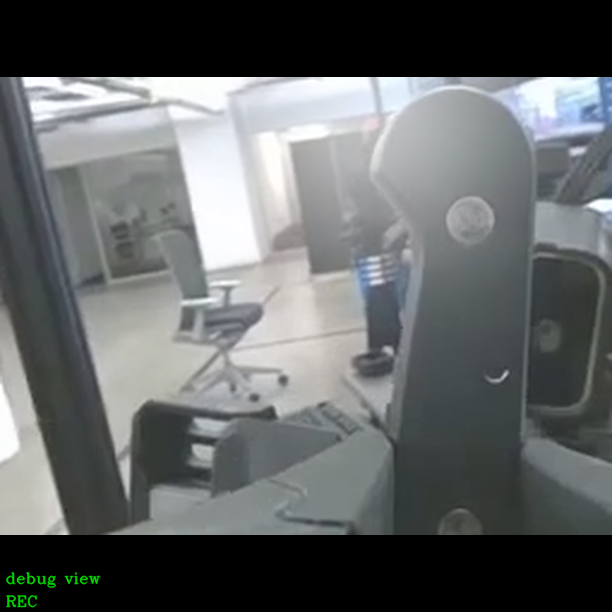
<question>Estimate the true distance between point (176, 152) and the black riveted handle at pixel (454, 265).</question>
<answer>5.720m</answer>
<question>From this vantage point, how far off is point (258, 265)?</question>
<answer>5.843m</answer>
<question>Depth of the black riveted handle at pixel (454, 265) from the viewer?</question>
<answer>0.098m</answer>
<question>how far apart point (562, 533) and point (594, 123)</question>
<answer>0.907m</answer>
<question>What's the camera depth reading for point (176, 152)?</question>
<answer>5.643m</answer>
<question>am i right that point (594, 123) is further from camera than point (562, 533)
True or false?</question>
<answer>true</answer>
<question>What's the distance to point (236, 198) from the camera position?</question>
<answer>5.733m</answer>
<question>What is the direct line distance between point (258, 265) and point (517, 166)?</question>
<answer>5.763m</answer>
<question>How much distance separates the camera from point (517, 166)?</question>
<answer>0.098m</answer>
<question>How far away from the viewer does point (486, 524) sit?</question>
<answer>0.100m</answer>
